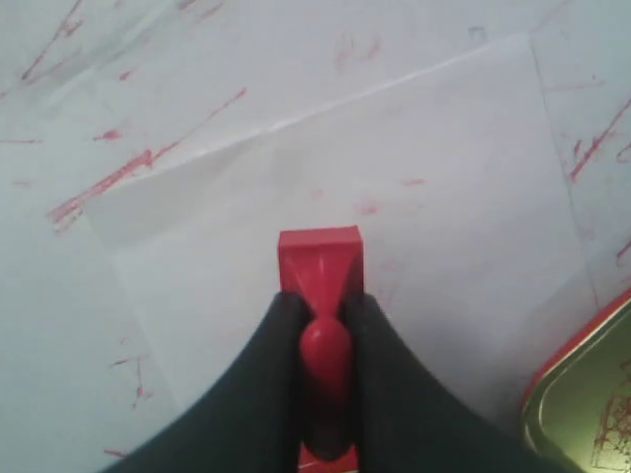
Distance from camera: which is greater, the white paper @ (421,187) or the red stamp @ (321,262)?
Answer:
The white paper is further away.
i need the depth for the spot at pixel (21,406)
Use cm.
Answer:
The depth is 17.6 cm.
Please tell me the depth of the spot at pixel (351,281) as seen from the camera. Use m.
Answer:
About 0.113 m from the camera.
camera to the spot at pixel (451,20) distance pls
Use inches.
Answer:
Somewhere near 5.8 in.
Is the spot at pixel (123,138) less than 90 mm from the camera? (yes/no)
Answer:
No.
